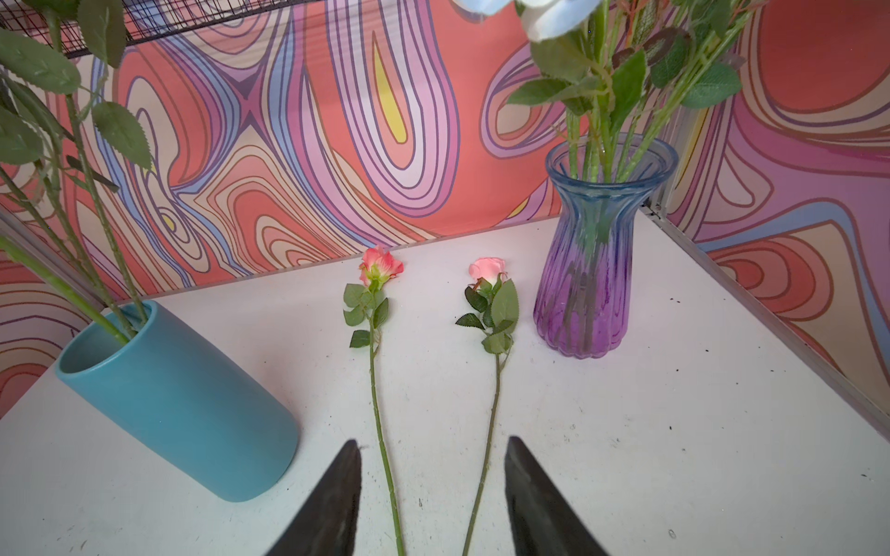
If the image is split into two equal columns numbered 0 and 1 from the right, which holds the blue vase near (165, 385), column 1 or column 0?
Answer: column 1
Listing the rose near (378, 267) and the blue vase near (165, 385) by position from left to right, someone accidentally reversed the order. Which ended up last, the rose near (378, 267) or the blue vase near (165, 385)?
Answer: the blue vase
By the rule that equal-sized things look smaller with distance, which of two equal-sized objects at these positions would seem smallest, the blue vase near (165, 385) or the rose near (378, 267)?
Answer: the rose
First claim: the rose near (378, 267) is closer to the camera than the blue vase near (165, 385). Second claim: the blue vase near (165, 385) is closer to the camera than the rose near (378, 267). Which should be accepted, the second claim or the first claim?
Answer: the second claim
